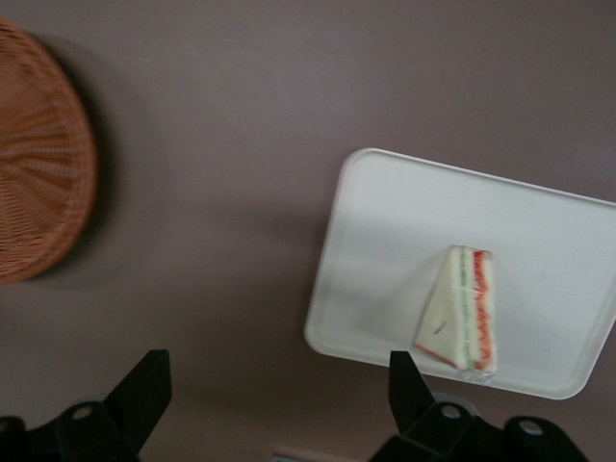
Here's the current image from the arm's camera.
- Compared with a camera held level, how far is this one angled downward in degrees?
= 77
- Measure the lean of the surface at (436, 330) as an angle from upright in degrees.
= 13
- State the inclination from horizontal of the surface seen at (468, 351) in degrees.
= 26
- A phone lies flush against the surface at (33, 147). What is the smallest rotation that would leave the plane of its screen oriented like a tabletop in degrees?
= 3
